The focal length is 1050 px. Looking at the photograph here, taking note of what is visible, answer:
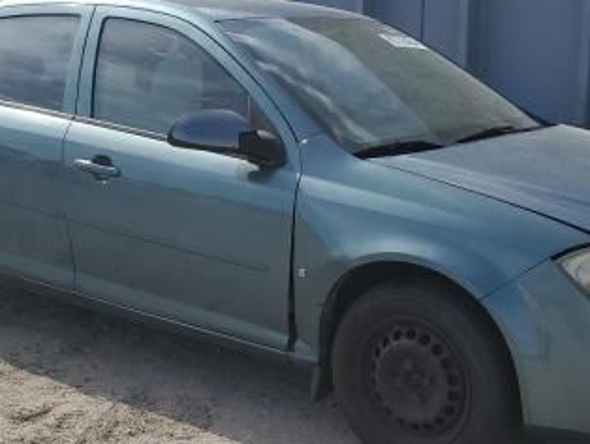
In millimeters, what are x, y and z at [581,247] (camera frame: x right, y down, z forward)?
(889, 79, 3221)

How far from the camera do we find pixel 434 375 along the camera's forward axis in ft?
11.3

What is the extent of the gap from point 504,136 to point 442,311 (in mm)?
1107

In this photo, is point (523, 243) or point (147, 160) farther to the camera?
point (147, 160)

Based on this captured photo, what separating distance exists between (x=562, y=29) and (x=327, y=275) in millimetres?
8350

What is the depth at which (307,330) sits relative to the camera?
378 centimetres

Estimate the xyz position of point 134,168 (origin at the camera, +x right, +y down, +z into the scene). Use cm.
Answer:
(-64, -21, 421)

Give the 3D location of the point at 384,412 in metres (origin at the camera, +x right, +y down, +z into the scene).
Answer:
(0.31, 0.67, 3.63)

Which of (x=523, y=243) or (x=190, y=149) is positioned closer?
(x=523, y=243)

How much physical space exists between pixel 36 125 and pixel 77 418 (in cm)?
131

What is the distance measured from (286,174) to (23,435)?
1448mm

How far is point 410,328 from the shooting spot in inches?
137

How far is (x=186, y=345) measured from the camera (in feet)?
16.4

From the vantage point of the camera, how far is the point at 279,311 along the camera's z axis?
3.84 m

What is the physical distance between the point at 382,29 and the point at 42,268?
1876mm

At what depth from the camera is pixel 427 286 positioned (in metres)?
3.46

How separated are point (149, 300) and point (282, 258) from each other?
0.76m

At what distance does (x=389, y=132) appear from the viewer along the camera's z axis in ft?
12.9

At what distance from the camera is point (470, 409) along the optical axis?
3376mm

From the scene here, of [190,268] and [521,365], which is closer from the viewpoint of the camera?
[521,365]

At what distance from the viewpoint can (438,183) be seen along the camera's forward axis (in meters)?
3.52
